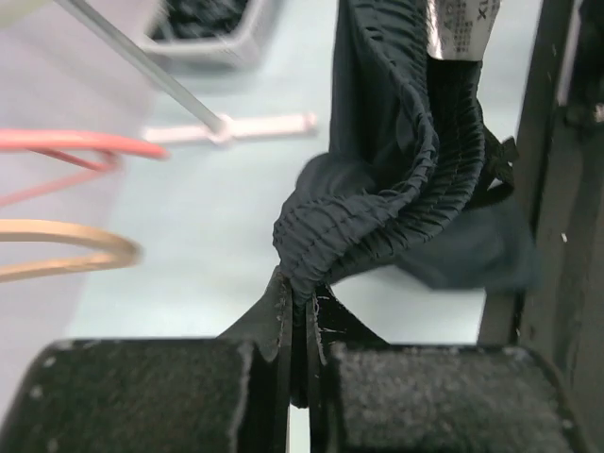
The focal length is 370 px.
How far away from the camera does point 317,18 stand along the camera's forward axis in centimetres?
69.8

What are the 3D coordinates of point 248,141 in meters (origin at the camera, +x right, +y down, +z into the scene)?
(-0.104, -0.163, 0.680)

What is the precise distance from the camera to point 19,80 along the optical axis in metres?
0.56

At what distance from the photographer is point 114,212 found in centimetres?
75.5

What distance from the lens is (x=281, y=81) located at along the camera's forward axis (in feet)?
2.26

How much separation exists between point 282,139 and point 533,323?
0.47 meters

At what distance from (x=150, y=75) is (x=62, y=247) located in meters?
0.38

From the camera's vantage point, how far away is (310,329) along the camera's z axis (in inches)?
3.35

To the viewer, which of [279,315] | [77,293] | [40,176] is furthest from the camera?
[77,293]

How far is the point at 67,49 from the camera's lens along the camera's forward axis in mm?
618

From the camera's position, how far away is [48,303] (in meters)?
0.67

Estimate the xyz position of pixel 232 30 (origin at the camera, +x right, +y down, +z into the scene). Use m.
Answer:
(-0.142, -0.390, 0.718)

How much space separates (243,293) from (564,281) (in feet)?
1.47

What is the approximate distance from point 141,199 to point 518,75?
2.290ft

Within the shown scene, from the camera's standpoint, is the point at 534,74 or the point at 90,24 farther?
the point at 534,74

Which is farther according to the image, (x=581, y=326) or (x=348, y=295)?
(x=348, y=295)

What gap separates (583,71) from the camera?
0.50 metres
